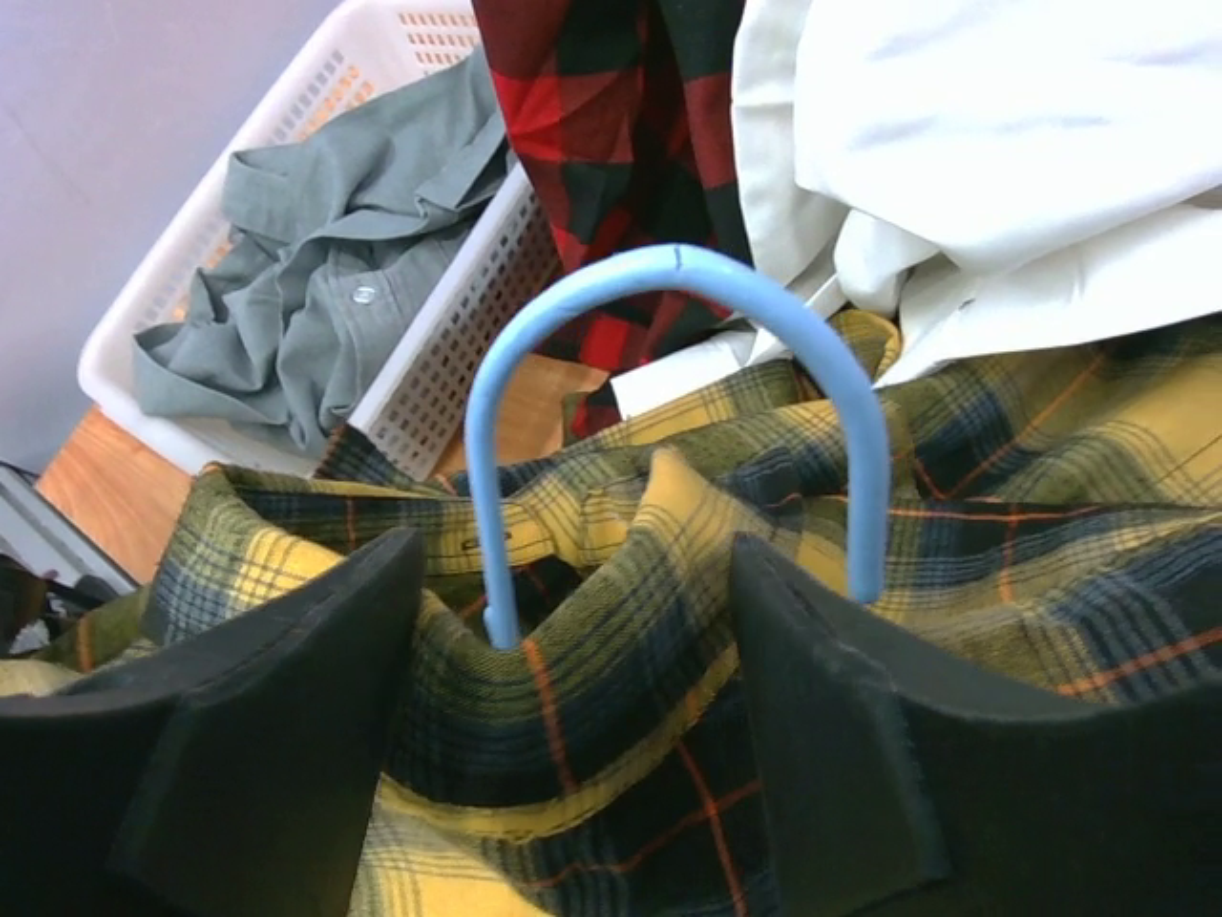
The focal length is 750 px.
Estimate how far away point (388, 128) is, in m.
0.455
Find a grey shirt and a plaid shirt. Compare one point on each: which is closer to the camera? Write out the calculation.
Grey shirt: pixel (350, 218), depth: about 42.7 cm
Plaid shirt: pixel (575, 765), depth: about 12.8 cm
Compare the depths: 12.8 < 42.7
Answer: plaid shirt
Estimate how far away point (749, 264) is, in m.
0.308
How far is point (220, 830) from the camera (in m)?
0.072
